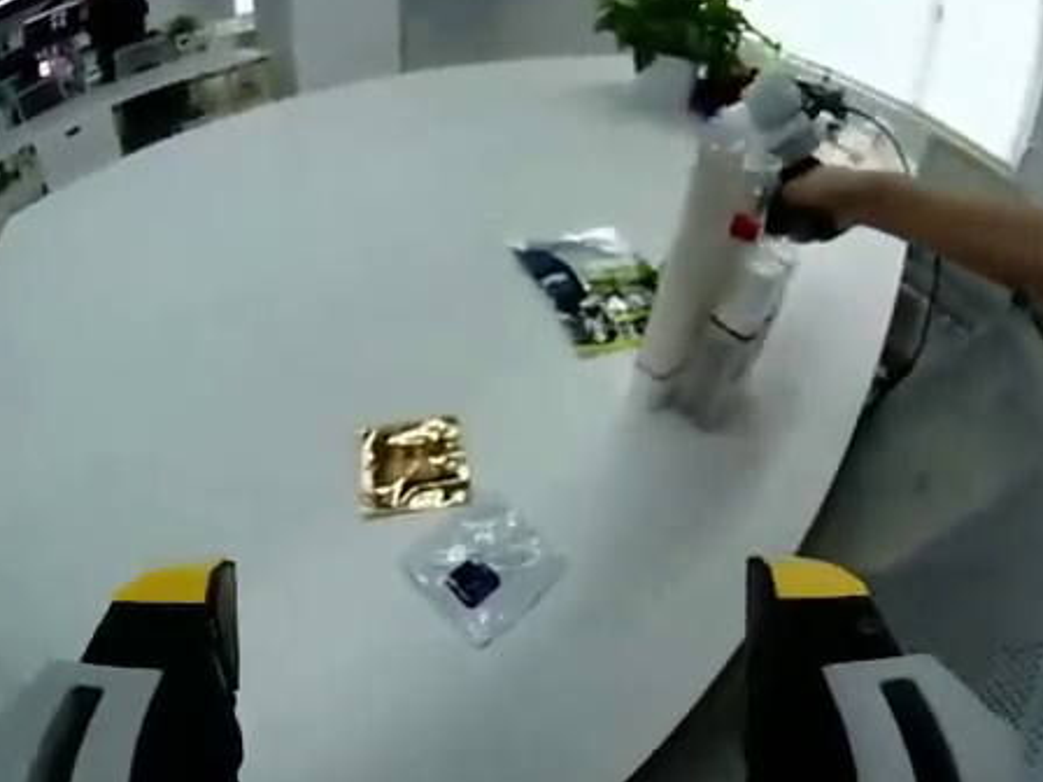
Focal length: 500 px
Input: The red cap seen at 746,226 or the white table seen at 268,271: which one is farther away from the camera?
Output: It would be the white table.
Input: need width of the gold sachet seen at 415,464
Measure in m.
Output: Just about 0.063 m.
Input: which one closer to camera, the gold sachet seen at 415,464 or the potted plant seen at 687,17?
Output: The gold sachet, I think.
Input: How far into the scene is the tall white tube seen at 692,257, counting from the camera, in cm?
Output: I'd estimate 23.4 cm.
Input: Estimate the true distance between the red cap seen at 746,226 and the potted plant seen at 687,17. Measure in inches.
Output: Looks like 33.6 in.
